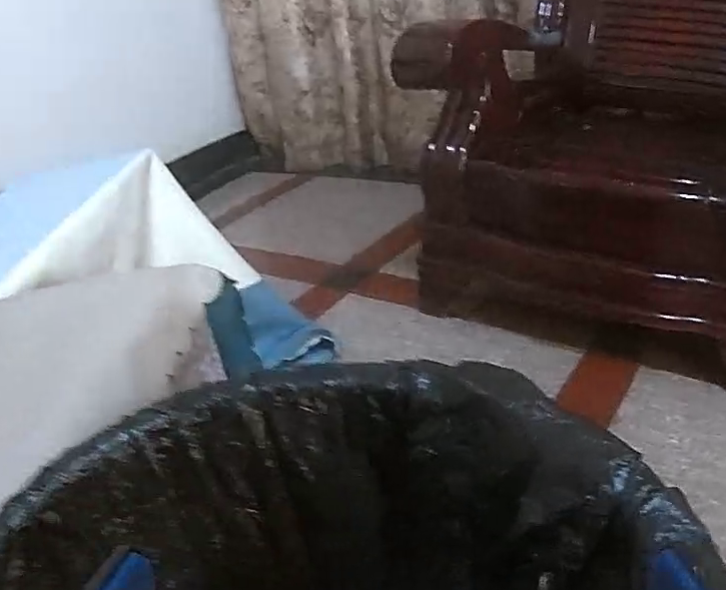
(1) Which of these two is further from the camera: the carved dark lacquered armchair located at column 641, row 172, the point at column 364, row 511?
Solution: carved dark lacquered armchair located at column 641, row 172
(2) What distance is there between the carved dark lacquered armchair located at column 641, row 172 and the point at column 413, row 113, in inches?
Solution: 48.6
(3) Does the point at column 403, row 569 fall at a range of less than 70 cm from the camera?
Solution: Yes
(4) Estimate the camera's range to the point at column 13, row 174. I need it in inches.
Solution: 75.6
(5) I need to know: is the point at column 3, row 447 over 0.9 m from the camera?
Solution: No
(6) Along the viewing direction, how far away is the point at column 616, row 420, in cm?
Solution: 97.8
